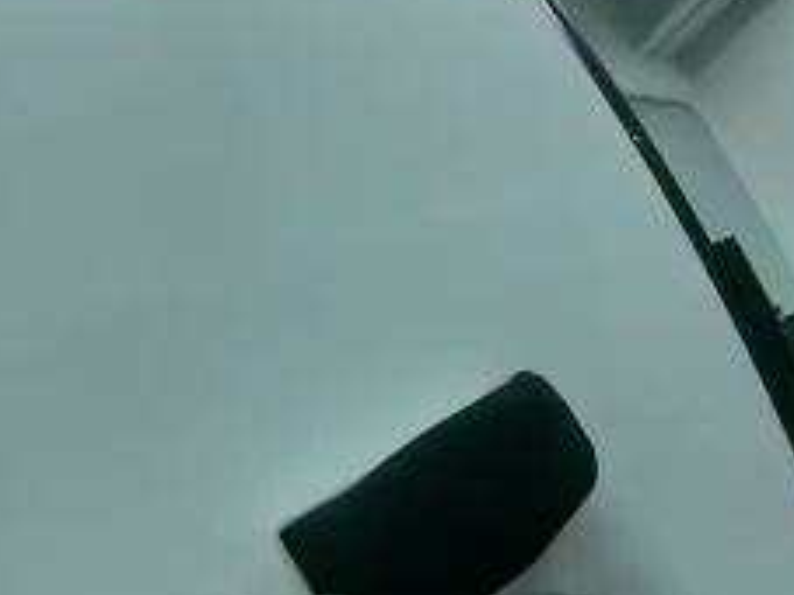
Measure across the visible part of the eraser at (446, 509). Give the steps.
Physical size ≈ 5.5 cm
Edges: (403, 445), (500, 590)
Size in the image = sqrt((500 - 403)^2 + (590 - 445)^2) = 174 px
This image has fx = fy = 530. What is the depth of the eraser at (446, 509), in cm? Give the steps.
Depth = focal length * physical size / size in the image = 530 * 5.5 / 174 = 16.8 cm
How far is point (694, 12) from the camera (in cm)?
284.6
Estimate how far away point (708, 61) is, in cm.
309.1
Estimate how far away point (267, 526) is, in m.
0.16
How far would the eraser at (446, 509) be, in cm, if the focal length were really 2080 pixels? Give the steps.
Depth = focal length * physical size / size in the image = 2080 * 5.5 / 174 = 65.7 cm
